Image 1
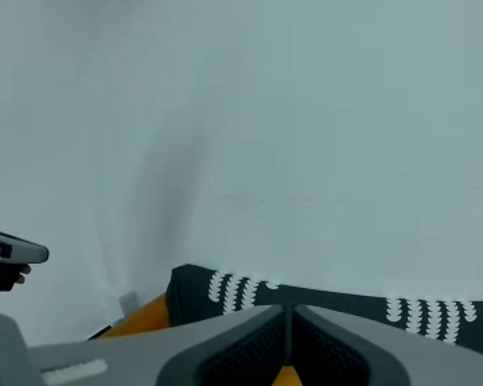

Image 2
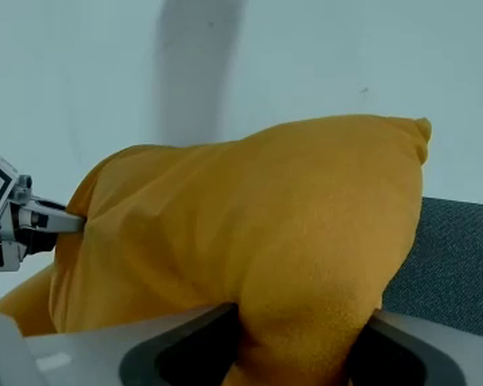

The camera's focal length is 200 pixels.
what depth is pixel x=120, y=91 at about 52.3 centimetres
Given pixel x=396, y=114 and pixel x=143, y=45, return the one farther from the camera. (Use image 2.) pixel x=143, y=45
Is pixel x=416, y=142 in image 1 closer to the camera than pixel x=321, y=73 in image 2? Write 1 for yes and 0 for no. 0
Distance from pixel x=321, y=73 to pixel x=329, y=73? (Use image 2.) about 1.0 centimetres
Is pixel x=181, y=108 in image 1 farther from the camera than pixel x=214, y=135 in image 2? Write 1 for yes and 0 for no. 1
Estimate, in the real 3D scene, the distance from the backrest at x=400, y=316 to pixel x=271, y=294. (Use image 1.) about 40.2 centimetres
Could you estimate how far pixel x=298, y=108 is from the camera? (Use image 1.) about 54.1 centimetres
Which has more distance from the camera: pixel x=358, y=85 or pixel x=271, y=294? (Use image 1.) pixel x=271, y=294
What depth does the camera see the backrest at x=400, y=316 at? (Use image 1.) about 39.8 centimetres
